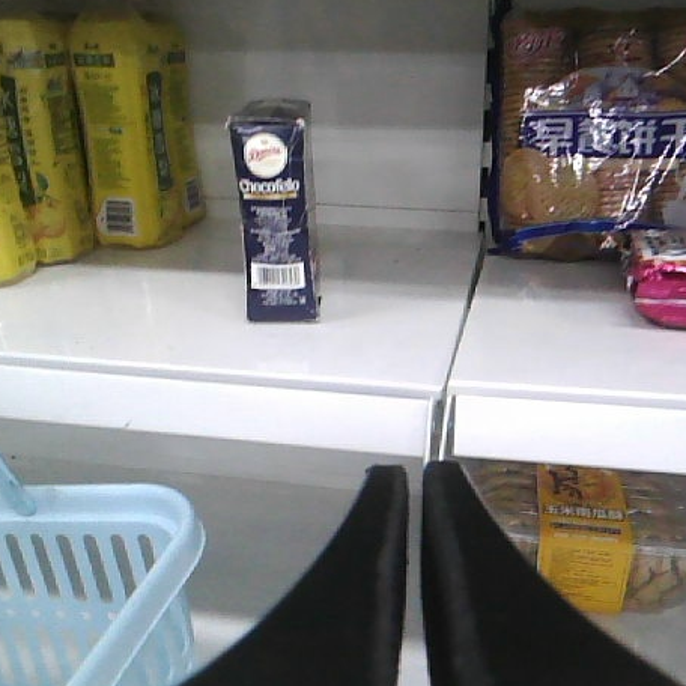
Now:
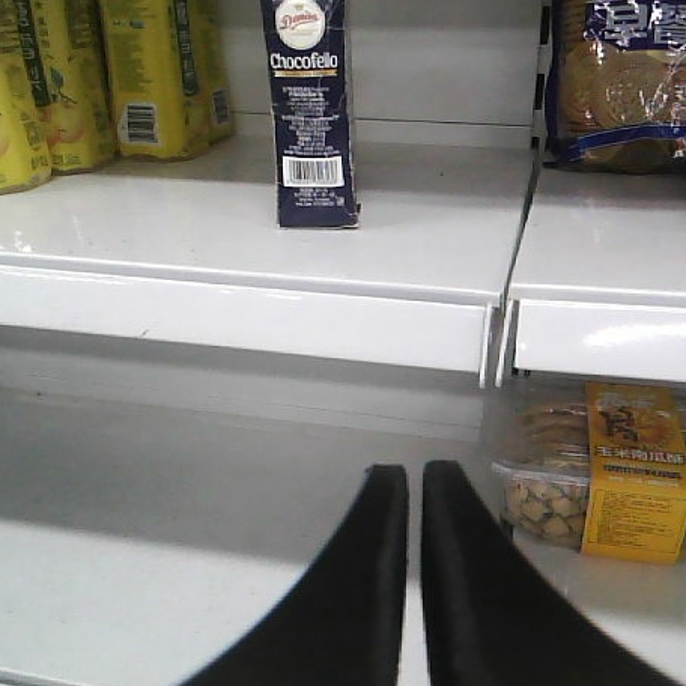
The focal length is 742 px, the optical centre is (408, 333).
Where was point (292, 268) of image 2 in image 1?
[261, 365]
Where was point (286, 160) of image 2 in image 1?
[254, 266]
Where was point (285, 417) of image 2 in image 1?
[253, 480]
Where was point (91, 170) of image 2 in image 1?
[72, 261]
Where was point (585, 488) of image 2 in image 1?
[535, 544]
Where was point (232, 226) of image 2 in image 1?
[206, 321]
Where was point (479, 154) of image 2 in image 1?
[431, 238]
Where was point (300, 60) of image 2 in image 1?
[265, 186]
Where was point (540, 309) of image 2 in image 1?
[475, 402]
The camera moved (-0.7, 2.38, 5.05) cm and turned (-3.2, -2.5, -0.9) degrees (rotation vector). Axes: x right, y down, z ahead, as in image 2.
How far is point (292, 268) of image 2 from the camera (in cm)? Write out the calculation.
In image 1: (261, 365)
Lens distortion: small
With the camera's turn undone = (261, 365) rotated by (3.2, 2.5, 0.9) degrees = (294, 321)
Disparity in y = 321 - 268 = 53 px
Pixels from centre = 321 - 333 = -12 px
Depth = (focal length * move down - pixels from centre * move ahead) / disparity = (742 * 2.38 - (-12) * 5.05) / 53 = (1765.96 - (-60.6)) / 53 = 1826.56 / 53 = 34.5 cm
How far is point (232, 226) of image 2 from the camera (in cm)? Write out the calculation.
In image 1: (206, 321)
Lens distortion: small
With the camera's turn undone = (206, 321) rotated by (3.2, 2.5, 0.9) degrees = (240, 277)
Disparity in y = 277 - 226 = 51 px
Pixels from centre = 277 - 333 = -56 px
Depth = (focal length * move down - pixels from centre * move ahead) / disparity = (742 * 2.38 - (-56) * 5.05) / 51 = (1765.96 - (-282.8)) / 51 = 2048.76 / 51 = 40.2 cm
